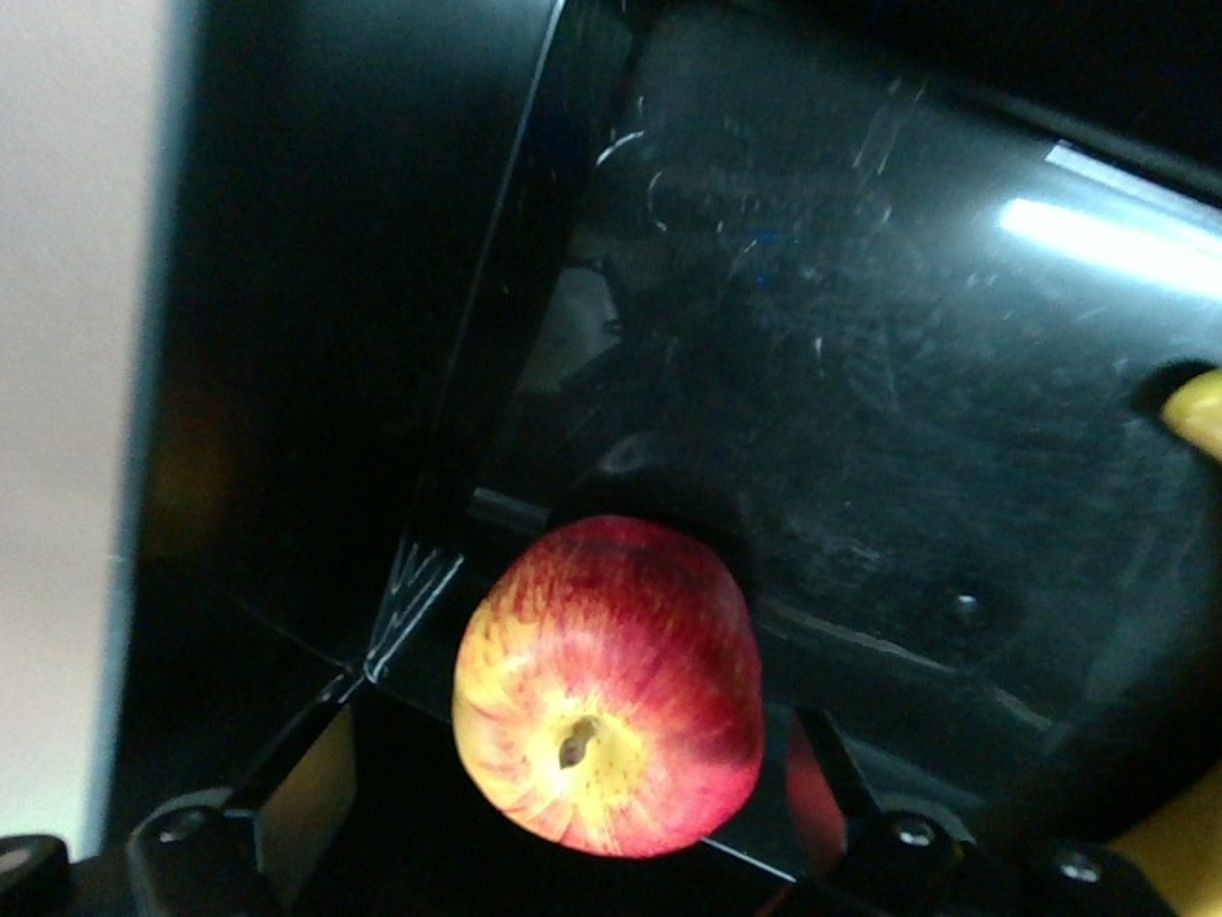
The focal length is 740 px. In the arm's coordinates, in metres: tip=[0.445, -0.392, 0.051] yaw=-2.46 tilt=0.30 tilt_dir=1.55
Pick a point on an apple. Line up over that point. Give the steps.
Apple: at (608, 705)
Going straight down, the gripper lands at: (570, 746)
Gap right in the image ≈ 0.011 m
Gap up in the image ≈ 0.020 m
Image right, in the arm's axes = (cos(yaw), sin(yaw)) = (cos(-2.46), sin(-2.46)) = (-0.777, -0.630)
Image up, in the arm's axes = (-sin(yaw), cos(yaw)) = (0.630, -0.777)
Move = gap right × image right + gap up × image up = 0.011 × (-0.777, -0.630) + 0.020 × (0.630, -0.777) = (0.004, -0.022) m
New position = tip + move = (0.445, -0.392) + (0.004, -0.022) = (0.449, -0.414) m
Length of the move = √(0.004² + (-0.022)²) = 0.022 m
Lined up before the move (within 0.02 m)? 0.022 ≥ 0.02, so no
